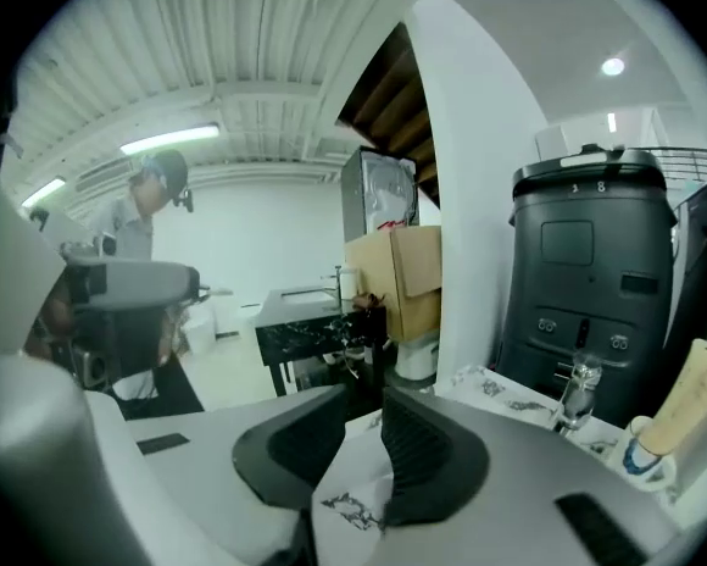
**How far is the dark table at (306,326) from me, looking through this camera? Use a full sentence.**
From the viewpoint of this photo, the dark table at (306,326) is 0.62 m away.

**Which one is more distant from the lens: the spot at (349,458) or the spot at (365,165)? Use a full sentence.**
Checking the spot at (349,458) against the spot at (365,165), the farther from the camera turns out to be the spot at (365,165).

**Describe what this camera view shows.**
A wide-angle view past black gripper fingers into a bright white room, with a person in a cap on the left, a dark table and cardboard box in the middle, and a large black case on the right.

**Has the spot at (380,171) got more than 0.7 m of space between it and the camera? Return a boolean.**
true

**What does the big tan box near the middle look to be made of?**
It looks like cardboard.

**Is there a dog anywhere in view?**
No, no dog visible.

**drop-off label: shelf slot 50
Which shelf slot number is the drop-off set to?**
The drop-off is set to shelf slot 50.

**Can you tell how much farther the camera is from the spot at (227,211) than from the cardboard box at (396,277)? Use a full sentence.**
The distance from the camera to the spot at (227,211) exceeds that to the cardboard box at (396,277) by 1.69 m.

